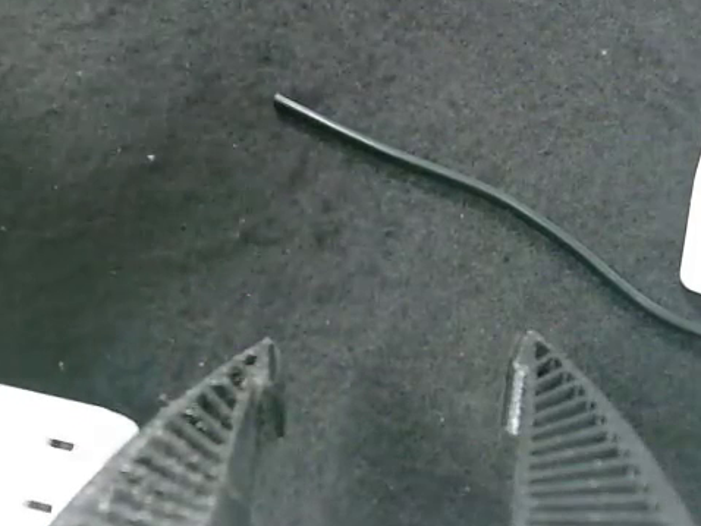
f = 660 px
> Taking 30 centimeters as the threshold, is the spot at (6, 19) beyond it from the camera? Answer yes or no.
no
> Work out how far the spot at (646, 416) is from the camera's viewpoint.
Roughly 15.5 centimeters from the viewpoint.
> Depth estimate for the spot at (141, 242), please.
It's 16.6 centimeters away.
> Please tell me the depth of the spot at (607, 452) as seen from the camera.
It's 9.9 centimeters away.
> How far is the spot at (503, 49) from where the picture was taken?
That's 19.0 centimeters.
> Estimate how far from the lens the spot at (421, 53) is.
Depth: 18.9 centimeters.
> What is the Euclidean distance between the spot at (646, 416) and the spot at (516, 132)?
Straight line: 7.9 centimeters.
